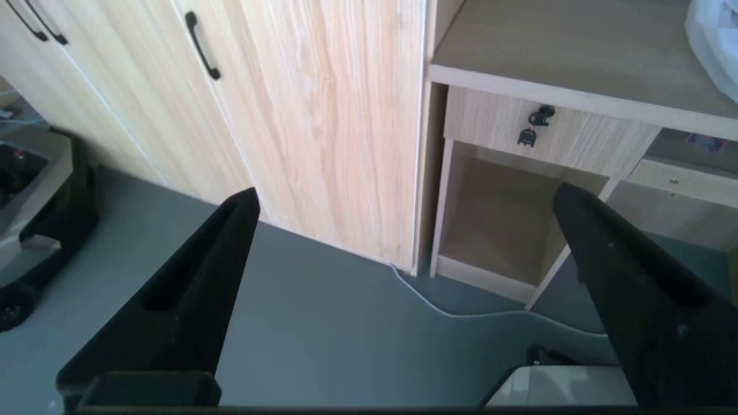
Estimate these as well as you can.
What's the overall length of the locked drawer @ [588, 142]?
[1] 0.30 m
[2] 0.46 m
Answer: [1]
